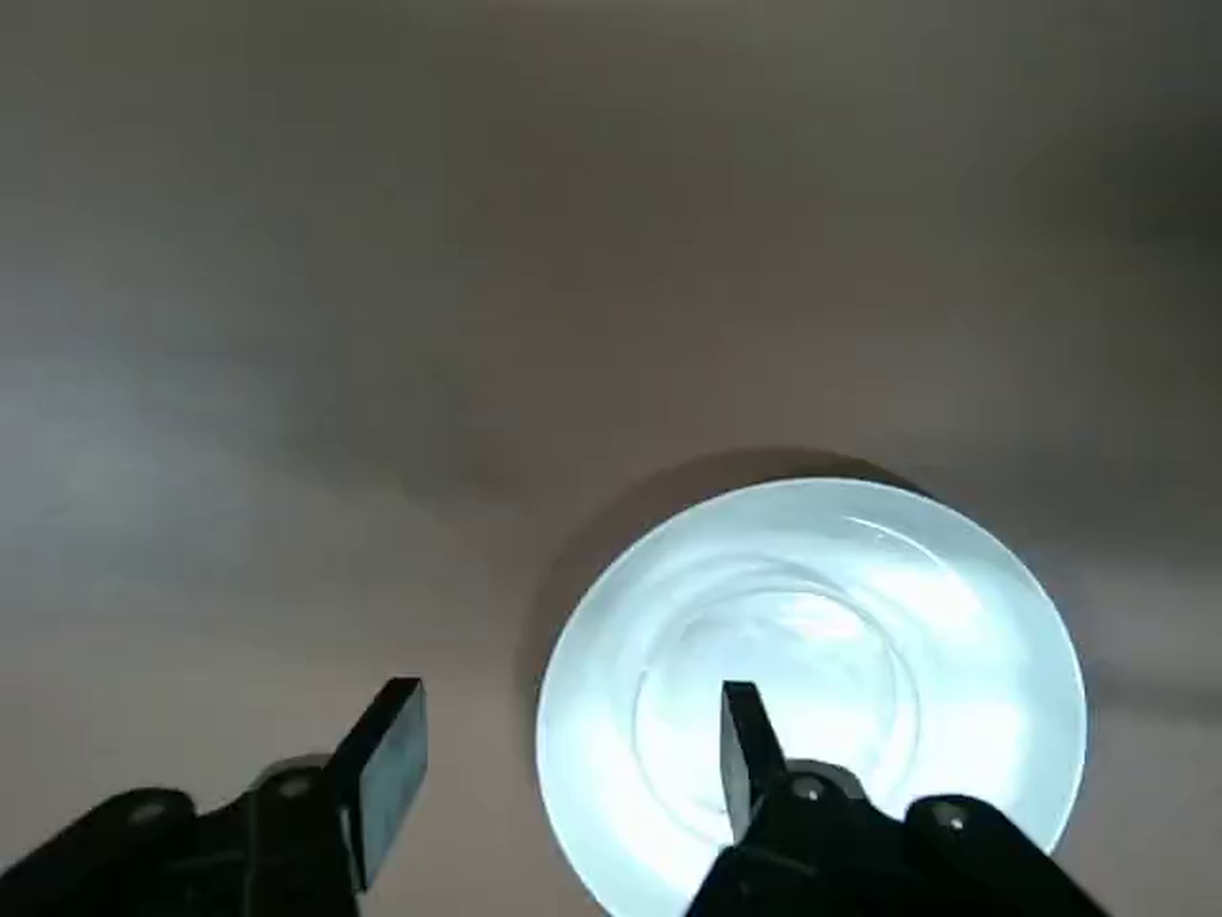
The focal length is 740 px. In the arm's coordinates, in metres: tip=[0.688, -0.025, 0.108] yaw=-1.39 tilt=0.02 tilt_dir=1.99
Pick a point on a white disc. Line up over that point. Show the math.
White disc: at (905, 650)
Going straight down, the gripper lands at: (599, 587)
Offset right in the picture ≈ 0.106 m
Offset up in the picture ≈ -0.026 m
Picture right, in the arm's axes = (cos(yaw), sin(yaw)) = (cos(-1.39), sin(-1.39)) = (0.180, -0.984)
Picture up, in the arm's axes = (-sin(yaw), cos(yaw)) = (0.984, 0.180)
Move = offset right · picture right + offset up · picture up = 0.106 · (0.180, -0.984) + (-0.026) · (0.984, 0.180) = (-0.007, -0.109) m
Target = tip + move = (0.688, -0.025) + (-0.007, -0.109) = (0.681, -0.134) m
Length of the move = √((-0.007)² + (-0.109)²) = 0.109 m
Lined up before moving (within 0.02 m)? 0.109 ≥ 0.02, so no
